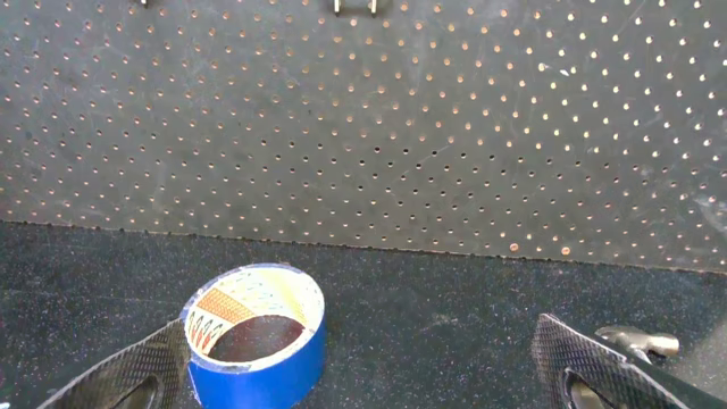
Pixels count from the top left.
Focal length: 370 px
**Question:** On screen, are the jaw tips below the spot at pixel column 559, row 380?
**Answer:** No

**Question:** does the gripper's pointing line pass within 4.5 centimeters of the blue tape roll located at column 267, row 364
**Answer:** No

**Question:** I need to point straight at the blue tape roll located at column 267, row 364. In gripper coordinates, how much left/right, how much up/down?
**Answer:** 2.1 inches left / 3.8 inches down

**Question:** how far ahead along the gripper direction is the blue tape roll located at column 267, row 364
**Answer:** ~2.5 inches

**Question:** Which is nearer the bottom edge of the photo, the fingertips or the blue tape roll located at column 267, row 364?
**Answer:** The blue tape roll located at column 267, row 364

